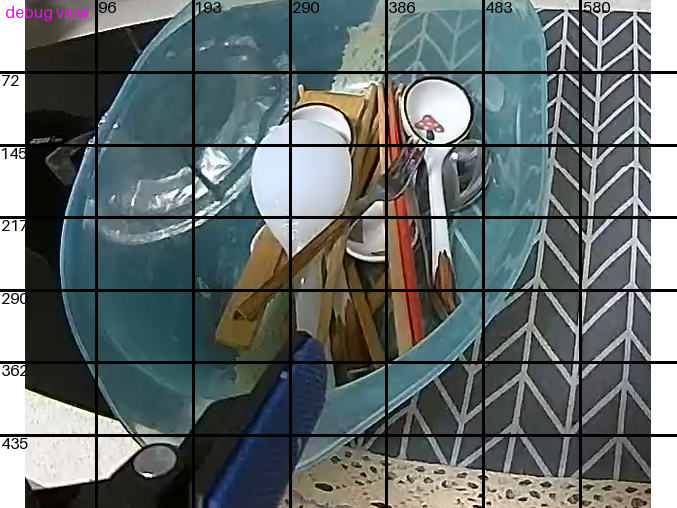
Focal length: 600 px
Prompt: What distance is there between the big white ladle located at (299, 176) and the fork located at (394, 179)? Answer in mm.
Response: ~59 mm

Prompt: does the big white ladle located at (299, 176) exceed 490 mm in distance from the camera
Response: no

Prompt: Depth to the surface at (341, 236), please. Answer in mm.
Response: ~346 mm

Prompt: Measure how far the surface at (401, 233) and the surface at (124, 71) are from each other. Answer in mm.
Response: ~419 mm

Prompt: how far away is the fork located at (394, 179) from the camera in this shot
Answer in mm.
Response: ~363 mm

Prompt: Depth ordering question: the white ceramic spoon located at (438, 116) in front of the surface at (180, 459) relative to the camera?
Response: no

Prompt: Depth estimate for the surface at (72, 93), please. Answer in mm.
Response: ~620 mm

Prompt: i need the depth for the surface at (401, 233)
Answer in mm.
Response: ~339 mm

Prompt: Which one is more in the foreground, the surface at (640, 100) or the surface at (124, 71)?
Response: the surface at (640, 100)

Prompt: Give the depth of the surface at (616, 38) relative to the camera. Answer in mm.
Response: ~400 mm

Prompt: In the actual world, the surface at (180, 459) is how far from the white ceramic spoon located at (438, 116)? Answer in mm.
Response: ~339 mm

